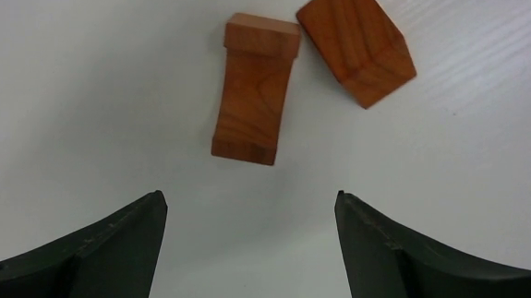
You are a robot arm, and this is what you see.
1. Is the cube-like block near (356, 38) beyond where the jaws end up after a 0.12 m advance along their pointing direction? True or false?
false
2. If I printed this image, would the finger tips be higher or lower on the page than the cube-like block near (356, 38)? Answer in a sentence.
In the image, the finger tips appear lower than the cube-like block near (356, 38).
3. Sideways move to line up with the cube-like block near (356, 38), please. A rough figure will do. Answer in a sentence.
It comes to 0.04 m to the right.
